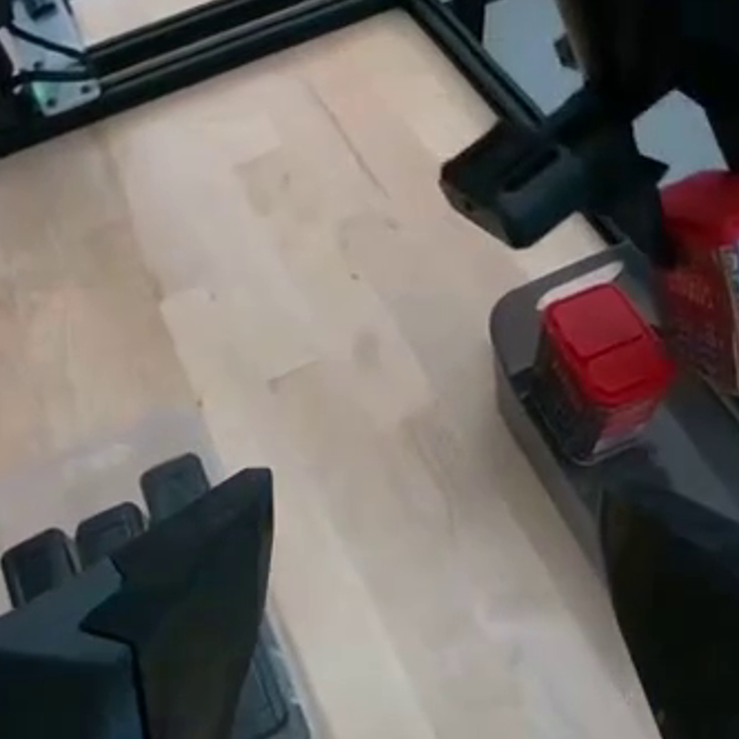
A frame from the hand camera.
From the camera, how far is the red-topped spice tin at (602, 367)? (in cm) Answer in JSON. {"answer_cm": 35.9}
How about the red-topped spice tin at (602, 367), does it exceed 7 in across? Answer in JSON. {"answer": false}
